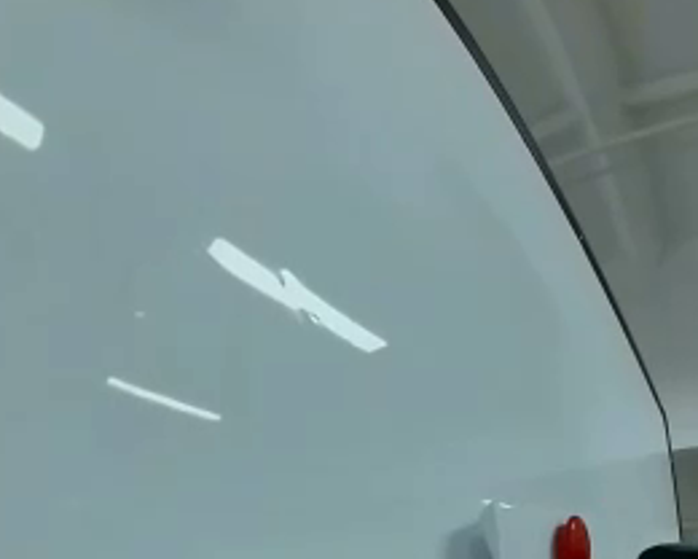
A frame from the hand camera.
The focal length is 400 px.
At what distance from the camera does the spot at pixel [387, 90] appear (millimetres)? 163
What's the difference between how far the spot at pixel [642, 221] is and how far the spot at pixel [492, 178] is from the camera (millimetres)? 2228
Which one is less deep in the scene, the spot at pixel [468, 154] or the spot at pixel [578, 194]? spot at pixel [468, 154]
